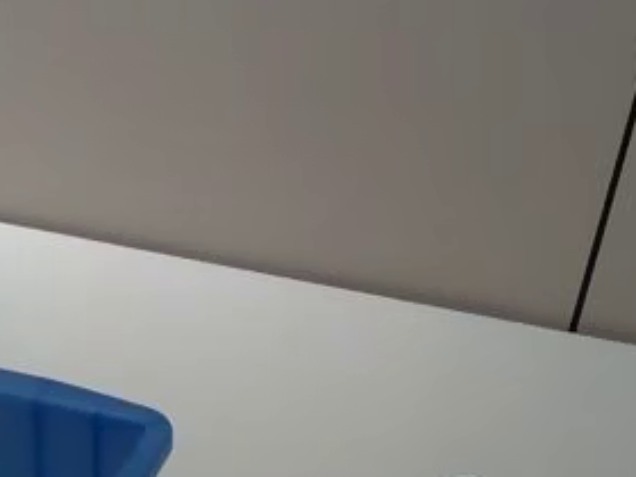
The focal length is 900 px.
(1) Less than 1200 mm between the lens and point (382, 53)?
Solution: yes
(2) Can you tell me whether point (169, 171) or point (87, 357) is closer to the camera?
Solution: point (87, 357)
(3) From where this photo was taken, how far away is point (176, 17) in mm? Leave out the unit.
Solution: 522
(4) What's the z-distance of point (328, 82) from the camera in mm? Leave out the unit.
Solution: 522
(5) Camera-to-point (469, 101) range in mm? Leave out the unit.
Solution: 510
